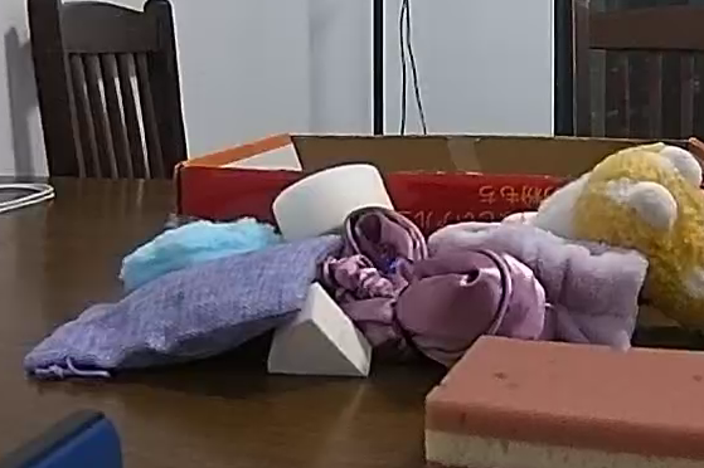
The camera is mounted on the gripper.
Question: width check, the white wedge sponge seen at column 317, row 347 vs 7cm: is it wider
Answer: no

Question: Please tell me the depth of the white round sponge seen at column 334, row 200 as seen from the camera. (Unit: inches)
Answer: about 18.2in

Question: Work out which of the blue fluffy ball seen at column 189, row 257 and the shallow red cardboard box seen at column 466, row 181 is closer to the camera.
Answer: the blue fluffy ball

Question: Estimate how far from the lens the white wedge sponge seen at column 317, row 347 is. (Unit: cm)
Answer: about 38.3cm

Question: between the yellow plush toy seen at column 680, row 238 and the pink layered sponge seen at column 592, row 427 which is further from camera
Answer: the yellow plush toy

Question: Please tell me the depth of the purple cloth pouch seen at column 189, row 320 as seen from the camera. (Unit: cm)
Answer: about 38.0cm

